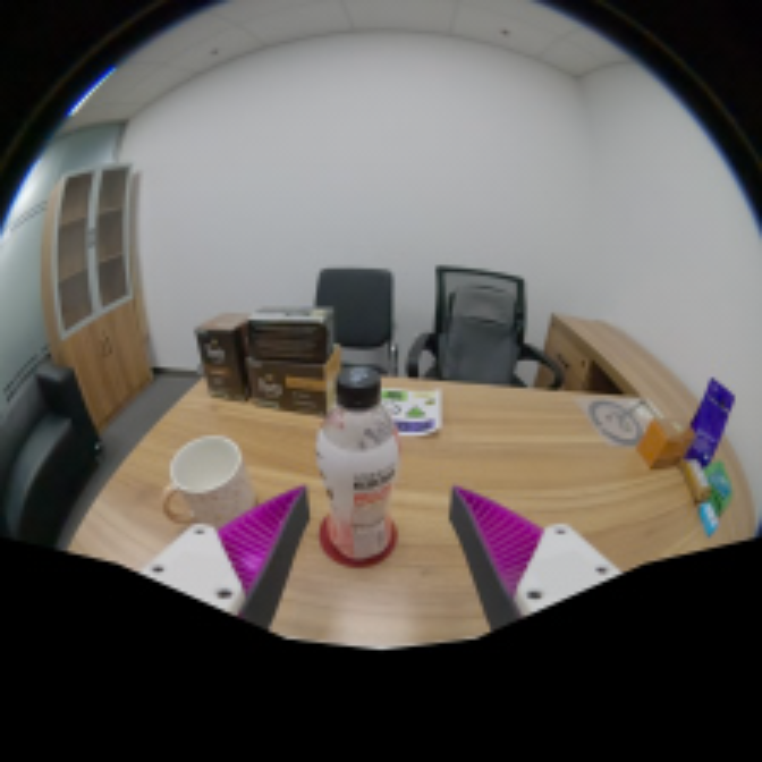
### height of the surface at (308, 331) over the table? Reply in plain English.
It's 6 inches up.

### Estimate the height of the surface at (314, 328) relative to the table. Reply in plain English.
Its height is 6 inches.

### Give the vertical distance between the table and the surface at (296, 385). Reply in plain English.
Its height is 2 inches.

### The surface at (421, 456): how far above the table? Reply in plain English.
Its height is 0 inches.

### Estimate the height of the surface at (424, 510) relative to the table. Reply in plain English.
Its height is 0 inches.

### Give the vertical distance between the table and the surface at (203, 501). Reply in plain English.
Its height is 3 inches.

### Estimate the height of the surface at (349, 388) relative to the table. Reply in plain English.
Its height is 8 inches.

